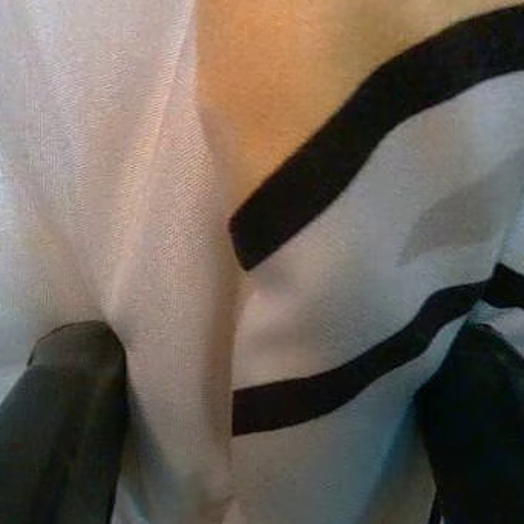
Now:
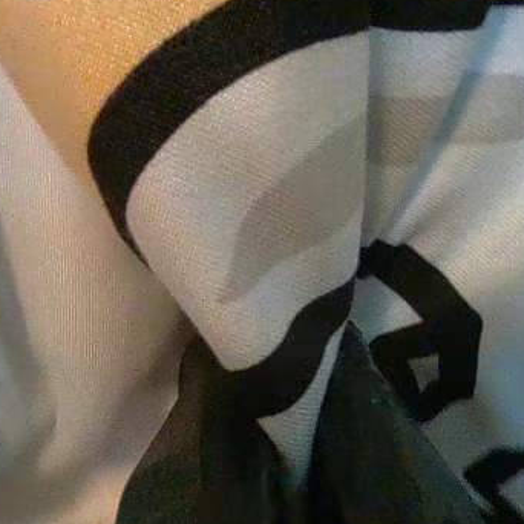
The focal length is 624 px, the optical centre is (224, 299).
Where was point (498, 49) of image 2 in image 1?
out of view
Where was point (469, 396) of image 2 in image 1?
out of view
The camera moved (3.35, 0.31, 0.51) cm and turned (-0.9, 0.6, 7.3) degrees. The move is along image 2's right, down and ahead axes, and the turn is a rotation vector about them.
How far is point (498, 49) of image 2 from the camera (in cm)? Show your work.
Same point in image 1: out of view, so can't triangulate
Estimated depth ~ 7.3 cm
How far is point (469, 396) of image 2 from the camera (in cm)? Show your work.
Same point in image 1: out of view, so can't triangulate
Estimated depth ~ 9.3 cm
